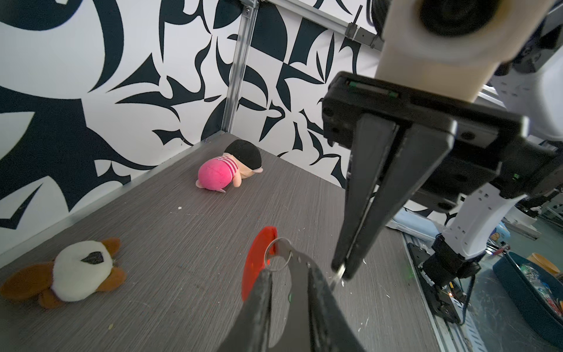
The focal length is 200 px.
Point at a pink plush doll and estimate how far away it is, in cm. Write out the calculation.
Location: (233, 166)
Edge pixels: (200, 187), (258, 149)
Span in pixels = √((258 − 200)² + (187 − 149)²) = 69 px
True span ≈ 18.2 cm
Depth = focal length × true span / span in pixels = 200 × 18.2 / 69 = 52.8 cm
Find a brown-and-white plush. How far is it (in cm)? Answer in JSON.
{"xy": [81, 273], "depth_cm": 25.9}
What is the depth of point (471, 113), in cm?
10.0
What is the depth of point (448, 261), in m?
0.47
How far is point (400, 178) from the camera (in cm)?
9.4
